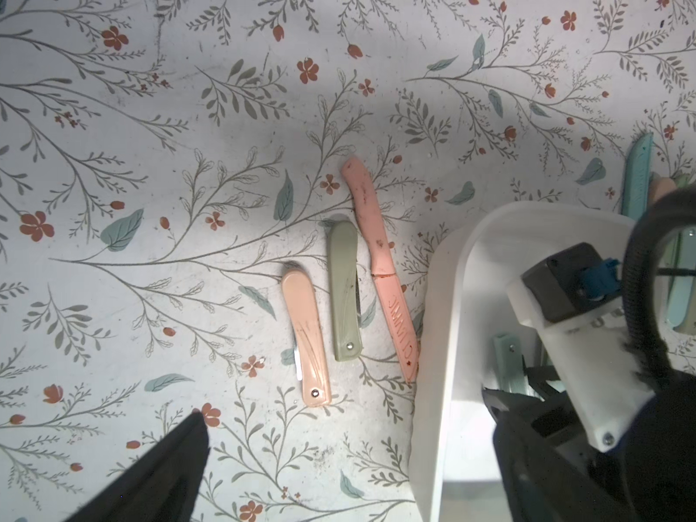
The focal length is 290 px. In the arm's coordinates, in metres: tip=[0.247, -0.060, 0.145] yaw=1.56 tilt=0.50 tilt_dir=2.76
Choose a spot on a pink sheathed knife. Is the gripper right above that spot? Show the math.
Pink sheathed knife: pixel (356, 175)
Spot straight below the gripper: (316, 331)
Error right in the picture: about 0.030 m
Error up in the picture: about 0.108 m
Picture right, in the arm's axes = (cos(yaw), sin(yaw)) = (cos(1.56), sin(1.56)) = (0.011, 1.000)
Picture up, in the arm's axes = (-sin(yaw), cos(yaw)) = (-1.000, 0.011)
Move = error right * picture right + error up * picture up = 0.030 * (0.011, 1.000) + 0.108 * (-1.000, 0.011) = (-0.108, 0.031) m
Target = tip + move = (0.247, -0.060) + (-0.108, 0.031) = (0.139, -0.029) m
Distance to move = sqrt((-0.108)^2 + 0.031^2) = 0.112 m
Lined up (within 0.02 m)? 0.112 >= 0.02, so no
